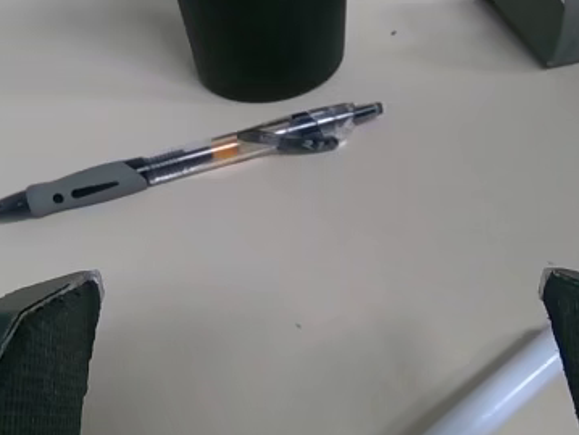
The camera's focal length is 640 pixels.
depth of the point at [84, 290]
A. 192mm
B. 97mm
B. 97mm

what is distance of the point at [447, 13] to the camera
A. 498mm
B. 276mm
B. 276mm

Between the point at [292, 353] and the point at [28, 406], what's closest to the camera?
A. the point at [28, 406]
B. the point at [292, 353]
A. the point at [28, 406]

